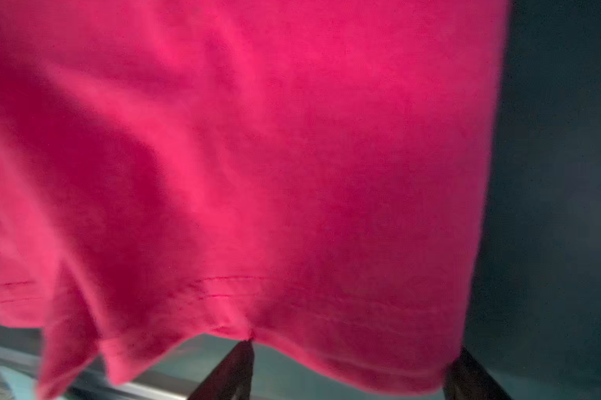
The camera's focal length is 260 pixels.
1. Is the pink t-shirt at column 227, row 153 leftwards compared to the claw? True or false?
True
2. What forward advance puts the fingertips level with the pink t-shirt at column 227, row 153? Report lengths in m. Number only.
0.007
